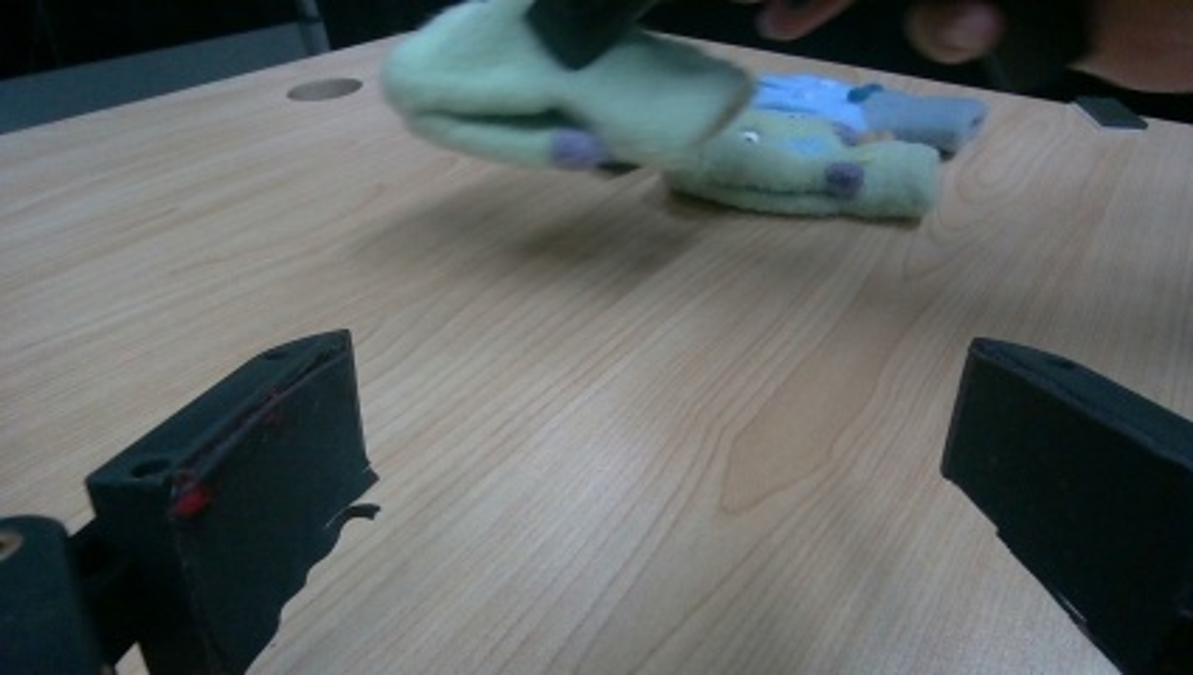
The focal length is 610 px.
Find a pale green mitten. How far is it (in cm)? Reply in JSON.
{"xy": [482, 91], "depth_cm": 19.7}
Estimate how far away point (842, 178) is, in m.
0.254
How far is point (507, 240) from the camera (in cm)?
25.3
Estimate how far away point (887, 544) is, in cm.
14.2
